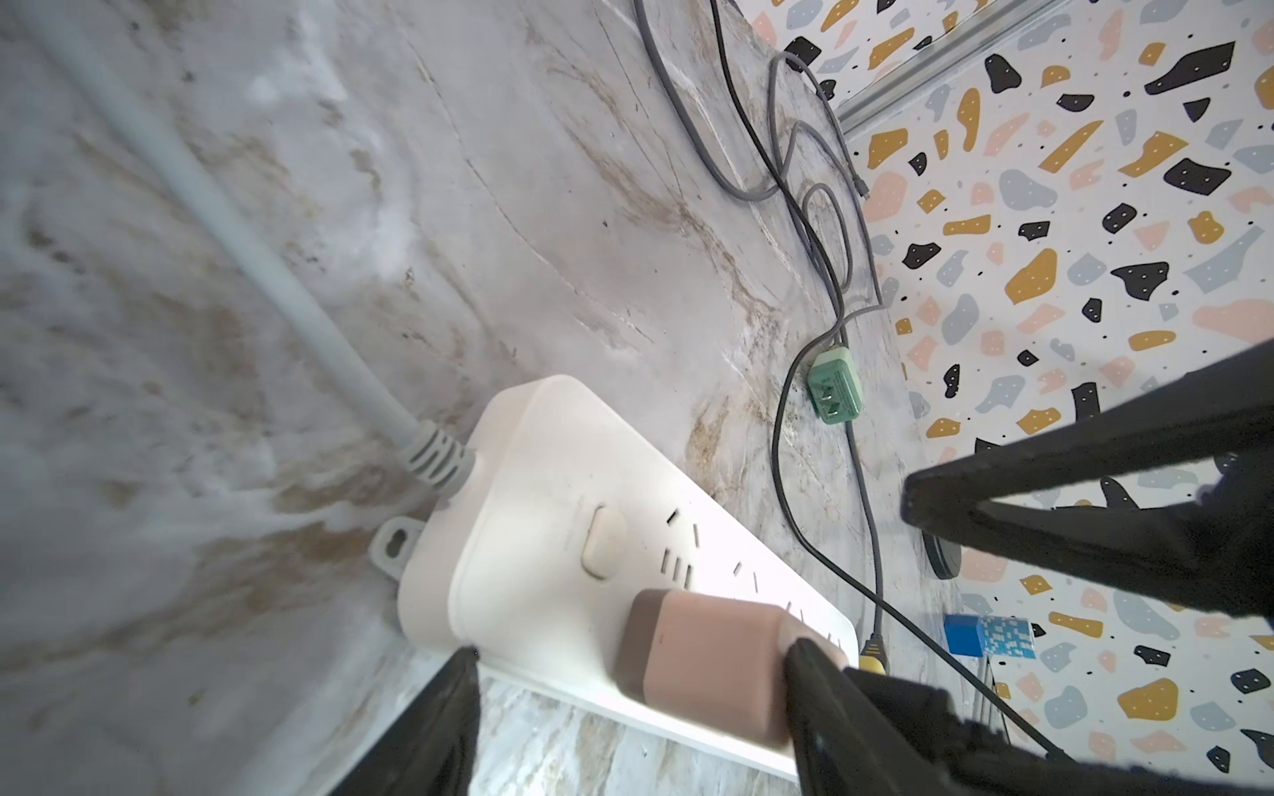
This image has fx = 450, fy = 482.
more distant: the green charger or the white power strip ... green charger
the green charger major axis length (millimetres) ... 49
